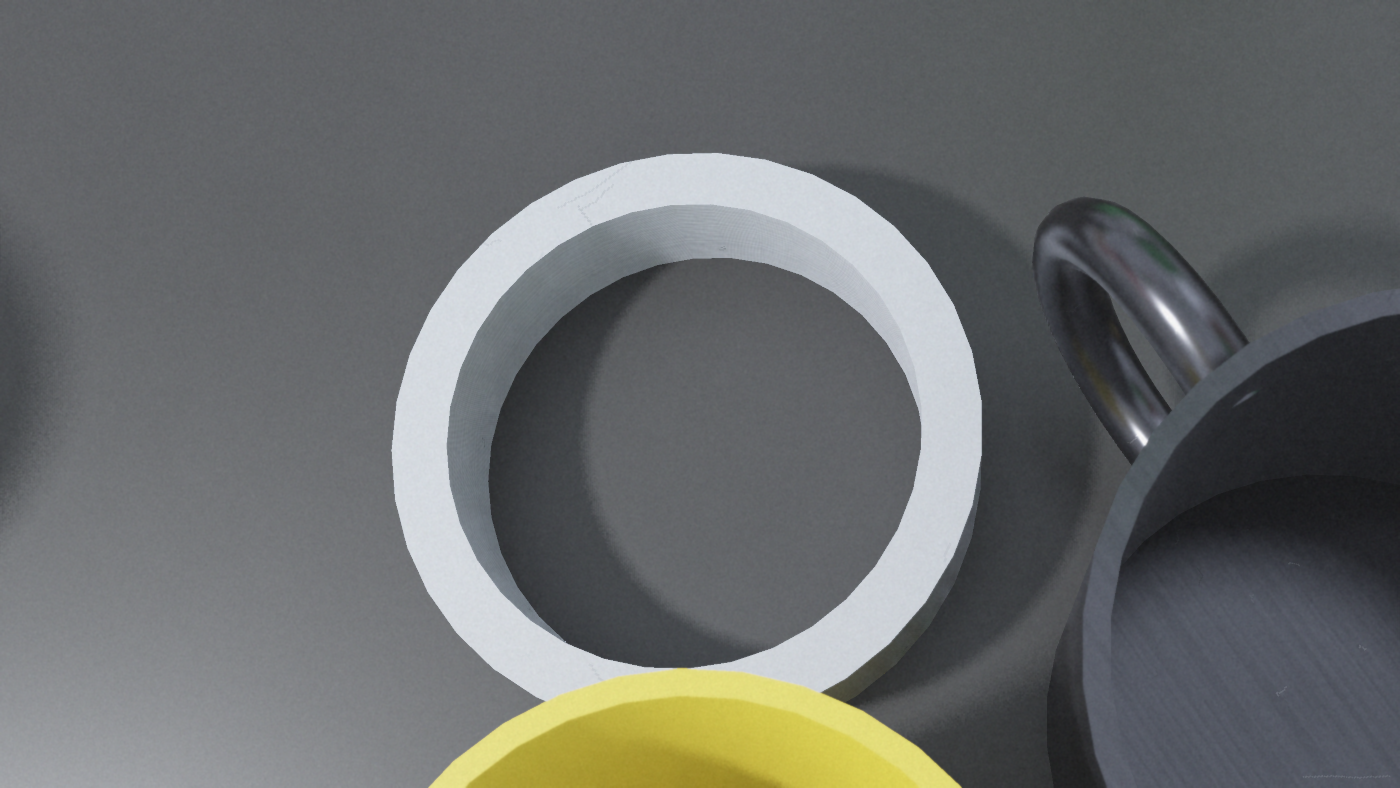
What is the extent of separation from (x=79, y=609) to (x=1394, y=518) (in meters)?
0.223

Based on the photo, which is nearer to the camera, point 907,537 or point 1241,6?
point 907,537

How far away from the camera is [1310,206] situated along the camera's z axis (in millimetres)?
273

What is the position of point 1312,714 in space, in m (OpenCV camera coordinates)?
(0.094, 0.049, 0.246)

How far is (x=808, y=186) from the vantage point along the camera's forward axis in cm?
26.2

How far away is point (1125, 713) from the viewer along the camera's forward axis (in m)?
0.250

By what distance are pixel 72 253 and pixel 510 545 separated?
0.350 ft

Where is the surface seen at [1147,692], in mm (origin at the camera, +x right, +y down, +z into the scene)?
(70, 46, 251)

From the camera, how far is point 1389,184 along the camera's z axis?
0.893ft

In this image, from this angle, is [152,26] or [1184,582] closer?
[1184,582]

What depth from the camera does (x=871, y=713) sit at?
260 millimetres

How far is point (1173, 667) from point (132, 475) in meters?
0.184

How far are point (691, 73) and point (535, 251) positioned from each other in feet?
0.179

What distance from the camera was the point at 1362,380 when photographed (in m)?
0.207

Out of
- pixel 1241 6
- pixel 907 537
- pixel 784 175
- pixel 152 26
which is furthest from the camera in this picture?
pixel 152 26

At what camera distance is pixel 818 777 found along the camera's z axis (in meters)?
0.205

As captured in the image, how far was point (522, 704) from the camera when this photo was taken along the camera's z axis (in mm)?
270
